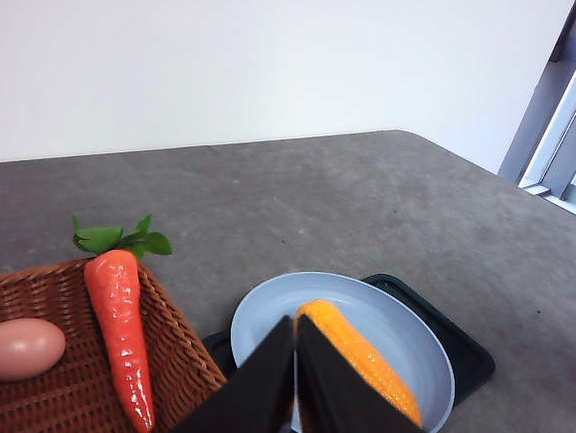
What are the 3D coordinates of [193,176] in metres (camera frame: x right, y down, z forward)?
(-0.144, -0.061, 0.690)

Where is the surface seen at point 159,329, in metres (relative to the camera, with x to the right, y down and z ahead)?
(-0.099, 0.087, 0.350)

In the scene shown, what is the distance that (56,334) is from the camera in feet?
1.10

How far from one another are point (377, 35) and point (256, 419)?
94.2 centimetres

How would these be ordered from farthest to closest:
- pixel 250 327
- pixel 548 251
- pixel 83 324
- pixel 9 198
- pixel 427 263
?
pixel 548 251 → pixel 427 263 → pixel 9 198 → pixel 250 327 → pixel 83 324

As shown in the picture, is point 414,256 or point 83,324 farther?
point 414,256

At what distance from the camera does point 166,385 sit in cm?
33.0

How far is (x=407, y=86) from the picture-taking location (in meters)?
1.04

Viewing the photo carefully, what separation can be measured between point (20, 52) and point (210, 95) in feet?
0.91

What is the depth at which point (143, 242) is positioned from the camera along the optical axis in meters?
0.39

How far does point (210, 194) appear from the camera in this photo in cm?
65.1

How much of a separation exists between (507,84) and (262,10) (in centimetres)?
88.4

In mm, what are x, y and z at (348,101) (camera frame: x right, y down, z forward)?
(129, -246, 963)

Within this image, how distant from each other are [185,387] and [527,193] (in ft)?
2.75

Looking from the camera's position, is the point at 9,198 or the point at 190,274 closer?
the point at 190,274

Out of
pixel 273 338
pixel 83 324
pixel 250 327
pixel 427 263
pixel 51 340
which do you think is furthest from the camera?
pixel 427 263

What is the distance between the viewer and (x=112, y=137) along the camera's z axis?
0.70 metres

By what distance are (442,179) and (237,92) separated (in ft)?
1.41

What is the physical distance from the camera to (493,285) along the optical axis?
1.953ft

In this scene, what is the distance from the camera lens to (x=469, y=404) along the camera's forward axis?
0.41m

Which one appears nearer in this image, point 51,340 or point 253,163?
point 51,340

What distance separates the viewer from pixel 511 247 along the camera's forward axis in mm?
700

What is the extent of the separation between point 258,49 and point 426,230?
40.9cm
